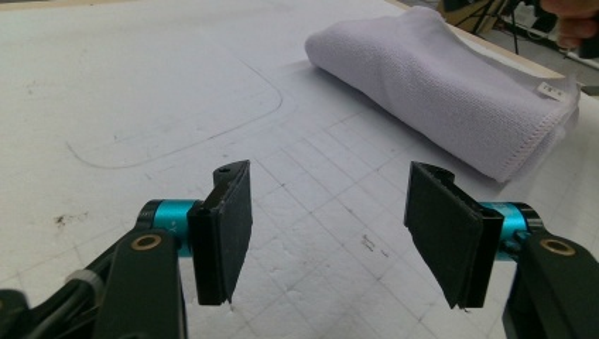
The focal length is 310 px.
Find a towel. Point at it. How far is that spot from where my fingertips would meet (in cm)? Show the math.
Where the fingertips would meet: pixel (326, 189), depth ~ 11.4 cm
Towel: pixel (438, 92), depth ~ 20.5 cm
Ahead = object depth - fingertip depth = 20.5 - 11.4 = 9.1 cm
Right of the fingertips ~ 8.3 cm
Down from the fingertips ~ -5.9 cm
Total distance = sqrt(ahead**2 + right**2 + down**2) = sqrt(9.1**2 + 8.3**2 + (-5.9)**2) = 13.7 cm
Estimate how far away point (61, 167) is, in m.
0.160
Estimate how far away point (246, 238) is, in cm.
9.5
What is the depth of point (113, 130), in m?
0.185
